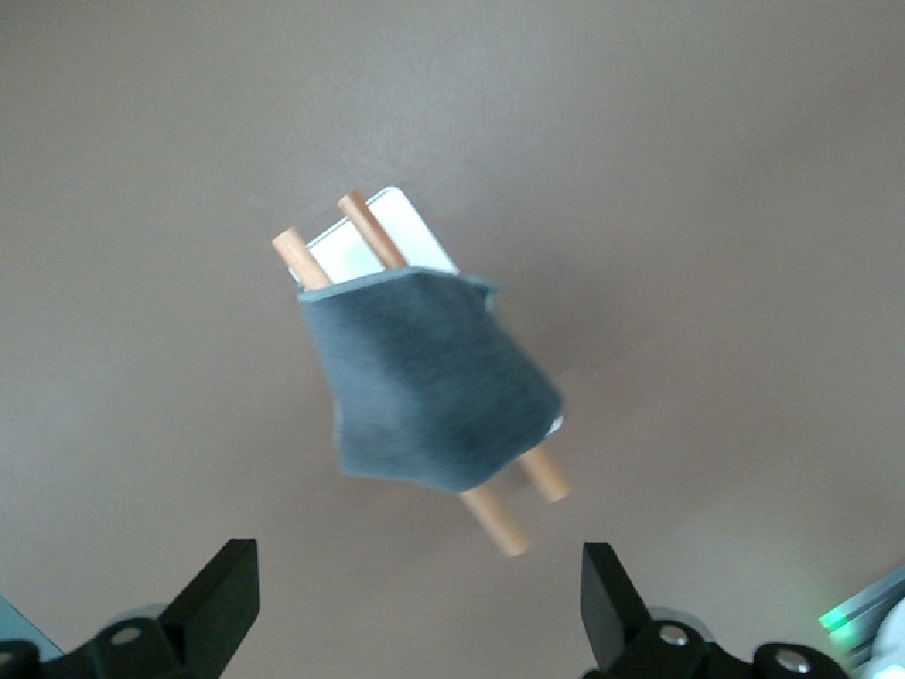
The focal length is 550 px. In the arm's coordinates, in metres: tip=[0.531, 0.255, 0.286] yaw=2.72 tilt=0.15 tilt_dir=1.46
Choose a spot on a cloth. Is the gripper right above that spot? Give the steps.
Cloth: pixel (424, 389)
Where the gripper would land: (426, 394)
Offset right in the picture: about -0.001 m
Offset up in the picture: about 0.002 m
Picture right, in the arm's axes = (cos(yaw), sin(yaw)) = (cos(2.72), sin(2.72)) = (-0.912, 0.409)
Picture up, in the arm's axes = (-sin(yaw), cos(yaw)) = (-0.409, -0.912)
Move = offset right * picture right + offset up * picture up = -0.001 * (-0.912, 0.409) + 0.002 * (-0.409, -0.912) = (0.000, -0.002) m
New position = tip + move = (0.531, 0.255) + (0.000, -0.002) = (0.531, 0.253) m
Length of the move = sqrt(0.000^2 + (-0.002)^2) = 0.002 m
Lined up (within 0.02 m)? 0.002 < 0.02, so yes
